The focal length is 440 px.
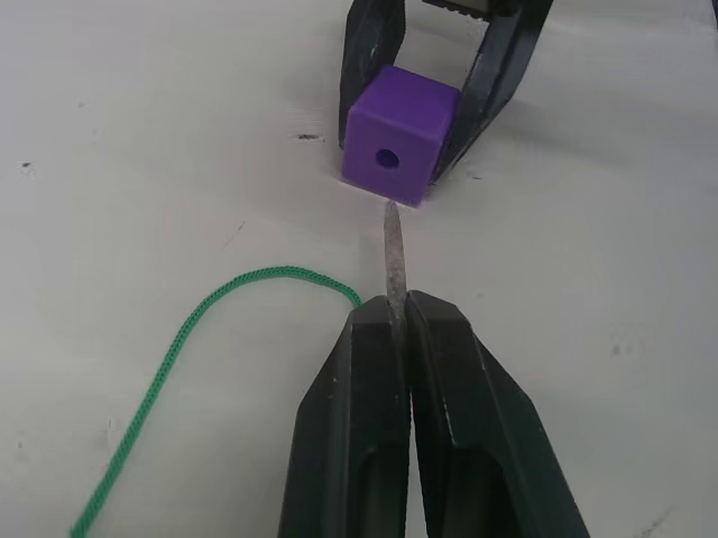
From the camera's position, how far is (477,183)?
0.167 metres

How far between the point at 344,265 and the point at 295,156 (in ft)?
0.167

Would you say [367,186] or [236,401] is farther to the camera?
[367,186]

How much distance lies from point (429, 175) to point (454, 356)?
0.310 ft

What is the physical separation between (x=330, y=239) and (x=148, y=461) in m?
0.080

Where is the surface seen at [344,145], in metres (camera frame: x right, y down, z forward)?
(-0.005, -0.043, 0.155)

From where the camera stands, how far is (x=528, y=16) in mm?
138

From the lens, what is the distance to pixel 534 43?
144 millimetres

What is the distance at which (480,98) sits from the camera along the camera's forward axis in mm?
144

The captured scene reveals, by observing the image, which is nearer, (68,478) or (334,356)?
(334,356)

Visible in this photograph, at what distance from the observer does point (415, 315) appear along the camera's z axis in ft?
0.268

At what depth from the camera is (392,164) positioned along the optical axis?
0.509 ft

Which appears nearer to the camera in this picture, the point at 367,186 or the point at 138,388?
the point at 138,388

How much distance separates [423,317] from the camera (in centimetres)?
7.8

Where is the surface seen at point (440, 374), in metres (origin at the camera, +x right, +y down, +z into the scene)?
(0.012, 0.016, 0.066)

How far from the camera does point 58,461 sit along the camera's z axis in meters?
0.104

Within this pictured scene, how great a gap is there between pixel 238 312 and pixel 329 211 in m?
0.047
